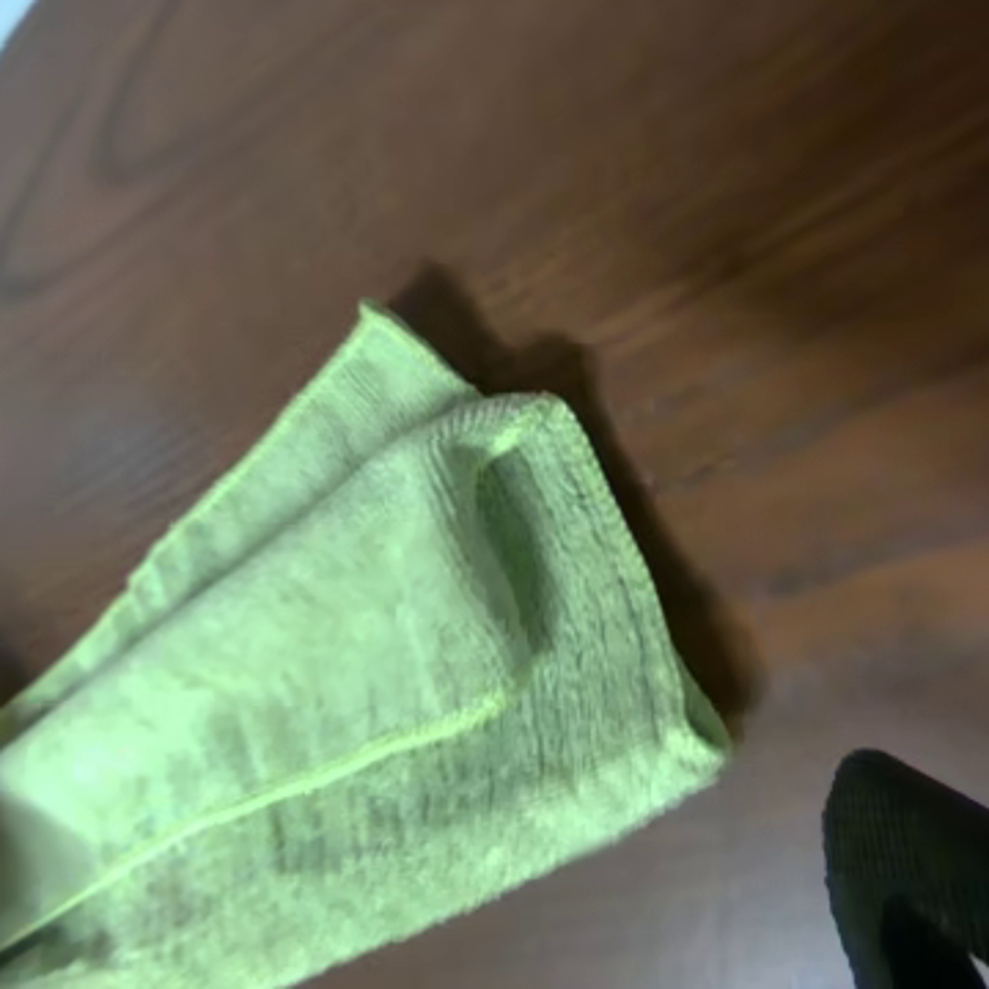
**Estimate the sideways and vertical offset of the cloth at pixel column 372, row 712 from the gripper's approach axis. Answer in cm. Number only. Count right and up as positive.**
(-0.4, -6.4)

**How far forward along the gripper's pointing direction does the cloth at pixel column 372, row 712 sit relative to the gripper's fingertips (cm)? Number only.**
9.7

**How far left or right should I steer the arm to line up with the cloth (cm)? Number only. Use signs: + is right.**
-0.4

